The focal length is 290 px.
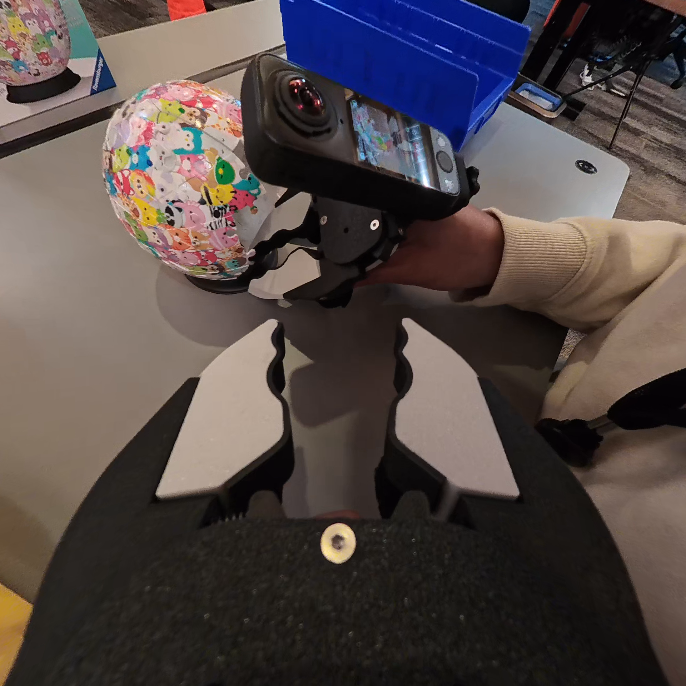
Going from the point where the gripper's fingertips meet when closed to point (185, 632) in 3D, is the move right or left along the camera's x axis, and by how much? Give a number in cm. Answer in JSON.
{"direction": "left", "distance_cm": 2.0}

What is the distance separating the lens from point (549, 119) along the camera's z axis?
1.189 metres

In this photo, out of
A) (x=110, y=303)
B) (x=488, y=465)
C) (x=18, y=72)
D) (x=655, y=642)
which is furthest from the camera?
(x=18, y=72)

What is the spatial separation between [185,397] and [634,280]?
1.057 feet

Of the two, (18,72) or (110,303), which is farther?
(18,72)

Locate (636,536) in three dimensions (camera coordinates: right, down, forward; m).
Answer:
(0.169, 0.111, 0.166)

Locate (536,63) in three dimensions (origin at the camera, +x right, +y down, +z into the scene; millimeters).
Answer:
(830, -1198, 1235)

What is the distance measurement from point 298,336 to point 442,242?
13.9cm

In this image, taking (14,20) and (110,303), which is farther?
(14,20)

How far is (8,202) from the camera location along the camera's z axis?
27.8cm

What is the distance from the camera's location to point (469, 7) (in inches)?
16.24

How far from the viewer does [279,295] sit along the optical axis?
8.85 inches

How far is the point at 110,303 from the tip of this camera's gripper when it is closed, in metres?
0.225

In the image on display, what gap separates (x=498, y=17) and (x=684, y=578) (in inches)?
24.92

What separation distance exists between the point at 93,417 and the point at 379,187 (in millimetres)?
243

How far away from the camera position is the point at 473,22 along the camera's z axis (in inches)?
16.61

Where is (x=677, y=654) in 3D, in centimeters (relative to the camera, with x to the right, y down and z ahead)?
(16.2, 15.1, 14.0)

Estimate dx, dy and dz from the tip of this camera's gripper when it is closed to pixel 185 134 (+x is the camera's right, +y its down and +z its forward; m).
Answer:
(-0.086, -0.107, 0.017)

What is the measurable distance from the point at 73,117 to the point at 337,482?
0.507 meters

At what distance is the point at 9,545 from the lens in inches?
6.68

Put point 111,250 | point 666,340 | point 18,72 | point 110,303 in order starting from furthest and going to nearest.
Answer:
point 18,72, point 111,250, point 110,303, point 666,340

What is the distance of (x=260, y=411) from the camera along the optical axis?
0.079 m

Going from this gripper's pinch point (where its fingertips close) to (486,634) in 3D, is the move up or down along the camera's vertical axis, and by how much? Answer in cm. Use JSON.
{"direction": "down", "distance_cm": 5.0}

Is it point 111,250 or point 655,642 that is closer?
point 655,642

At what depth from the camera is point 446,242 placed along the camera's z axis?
20.6 centimetres

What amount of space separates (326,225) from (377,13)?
53.3 centimetres

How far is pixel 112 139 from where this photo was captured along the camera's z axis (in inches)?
6.55
